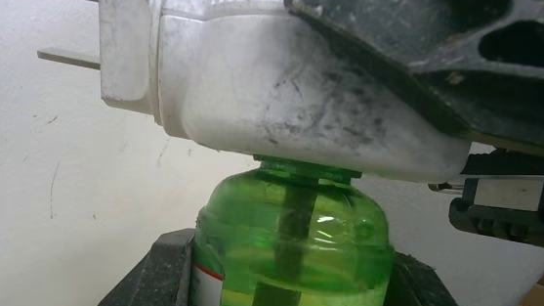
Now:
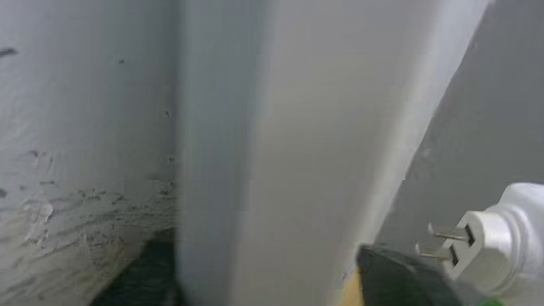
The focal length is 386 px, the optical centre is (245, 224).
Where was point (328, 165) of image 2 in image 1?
out of view
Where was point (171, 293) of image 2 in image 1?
on the gripper
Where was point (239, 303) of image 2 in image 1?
out of view
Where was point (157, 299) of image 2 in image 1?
on the gripper
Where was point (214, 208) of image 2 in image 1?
out of view
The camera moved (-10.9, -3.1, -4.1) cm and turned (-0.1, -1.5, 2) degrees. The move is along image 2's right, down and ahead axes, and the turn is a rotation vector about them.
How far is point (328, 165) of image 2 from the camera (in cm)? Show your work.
In image 1: out of view, so can't triangulate
Estimated depth ≈ 6.2 cm
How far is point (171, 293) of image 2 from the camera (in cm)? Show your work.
In image 1: it moves with the camera, so can't triangulate
Estimated depth ≈ 7.4 cm
